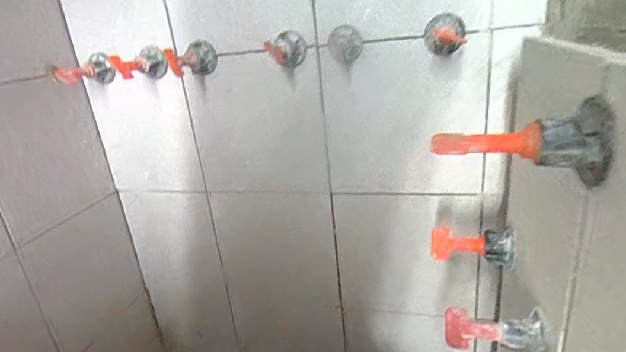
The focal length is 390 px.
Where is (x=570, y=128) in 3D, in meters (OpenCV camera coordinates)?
(0.092, -0.017, 0.141)

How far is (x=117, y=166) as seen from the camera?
51.4 cm

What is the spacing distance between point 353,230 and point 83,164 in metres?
0.31

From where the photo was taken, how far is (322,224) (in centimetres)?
43.8

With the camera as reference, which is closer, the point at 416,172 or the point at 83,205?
the point at 416,172

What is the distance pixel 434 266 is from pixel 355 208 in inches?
4.23

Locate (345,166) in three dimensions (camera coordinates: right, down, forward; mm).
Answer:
(34, -10, 407)

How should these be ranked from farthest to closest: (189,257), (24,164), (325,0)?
(189,257)
(24,164)
(325,0)

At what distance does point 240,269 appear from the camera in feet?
1.58

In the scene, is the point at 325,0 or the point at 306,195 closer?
the point at 325,0

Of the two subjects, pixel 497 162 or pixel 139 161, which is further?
pixel 139 161

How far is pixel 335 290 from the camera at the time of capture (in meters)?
0.47

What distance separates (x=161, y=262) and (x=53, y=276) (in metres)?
0.11

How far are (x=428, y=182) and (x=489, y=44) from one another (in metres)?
0.14

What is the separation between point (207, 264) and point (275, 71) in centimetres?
25.0

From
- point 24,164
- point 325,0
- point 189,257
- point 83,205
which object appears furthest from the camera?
point 189,257

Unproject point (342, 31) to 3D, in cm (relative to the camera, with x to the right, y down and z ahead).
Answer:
(2.6, -12.8, 34.5)

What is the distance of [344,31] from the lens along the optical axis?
1.130 feet

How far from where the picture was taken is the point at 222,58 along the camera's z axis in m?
0.39

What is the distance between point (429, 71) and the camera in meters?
0.35

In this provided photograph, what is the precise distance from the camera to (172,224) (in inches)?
18.84

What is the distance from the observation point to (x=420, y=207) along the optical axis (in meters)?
0.40

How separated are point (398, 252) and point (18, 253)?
1.249ft
